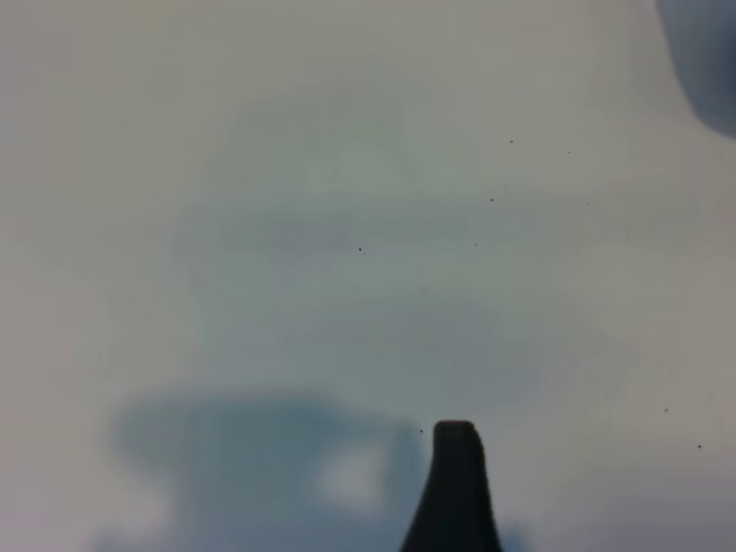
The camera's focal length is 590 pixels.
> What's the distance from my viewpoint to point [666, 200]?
24.8 cm
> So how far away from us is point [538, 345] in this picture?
22.0 cm
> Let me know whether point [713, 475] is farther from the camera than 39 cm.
No
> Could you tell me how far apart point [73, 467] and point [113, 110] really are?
16.5 cm
